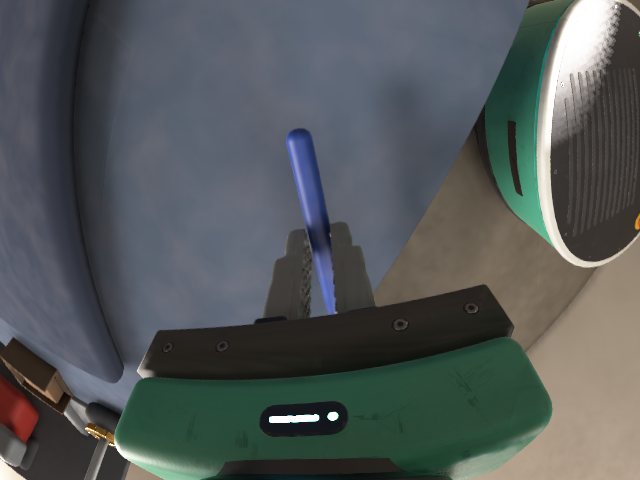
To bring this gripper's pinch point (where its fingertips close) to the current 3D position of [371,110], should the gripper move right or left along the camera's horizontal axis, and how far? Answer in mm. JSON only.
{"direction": "right", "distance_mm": 34}

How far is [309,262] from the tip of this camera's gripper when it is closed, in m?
0.020

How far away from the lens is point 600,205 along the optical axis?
330 mm

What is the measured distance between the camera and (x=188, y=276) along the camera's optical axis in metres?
0.236

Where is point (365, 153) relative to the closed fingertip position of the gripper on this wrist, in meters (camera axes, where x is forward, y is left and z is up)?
(0.019, -0.031, 0.060)

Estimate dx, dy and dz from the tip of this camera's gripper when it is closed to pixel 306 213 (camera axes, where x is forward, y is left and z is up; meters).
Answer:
(-0.009, 0.008, 0.015)

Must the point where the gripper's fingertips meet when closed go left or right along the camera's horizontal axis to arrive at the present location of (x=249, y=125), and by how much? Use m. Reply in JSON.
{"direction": "left", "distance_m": 0.048}

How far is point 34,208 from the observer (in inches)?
5.89

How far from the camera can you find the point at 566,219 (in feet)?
1.138

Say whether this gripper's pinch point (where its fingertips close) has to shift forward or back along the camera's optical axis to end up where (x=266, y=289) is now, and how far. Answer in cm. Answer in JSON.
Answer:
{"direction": "forward", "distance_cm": 7.7}

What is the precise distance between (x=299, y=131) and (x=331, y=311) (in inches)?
4.78

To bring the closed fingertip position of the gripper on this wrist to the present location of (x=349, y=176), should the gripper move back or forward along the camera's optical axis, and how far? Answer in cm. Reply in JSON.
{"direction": "forward", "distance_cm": 2.7}

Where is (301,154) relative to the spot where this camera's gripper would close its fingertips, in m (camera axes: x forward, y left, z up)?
(-0.027, 0.010, 0.044)

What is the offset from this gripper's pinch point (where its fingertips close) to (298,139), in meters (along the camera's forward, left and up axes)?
(-0.031, 0.011, 0.051)

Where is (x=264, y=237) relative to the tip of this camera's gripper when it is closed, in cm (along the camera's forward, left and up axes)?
(5.1, 4.4, 0.2)

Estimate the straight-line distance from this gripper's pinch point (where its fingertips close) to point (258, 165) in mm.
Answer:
72

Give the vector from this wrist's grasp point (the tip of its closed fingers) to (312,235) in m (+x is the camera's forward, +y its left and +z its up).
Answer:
(-0.003, 0.005, 0.003)

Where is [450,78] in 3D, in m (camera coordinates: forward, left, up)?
(0.154, -0.090, 0.111)
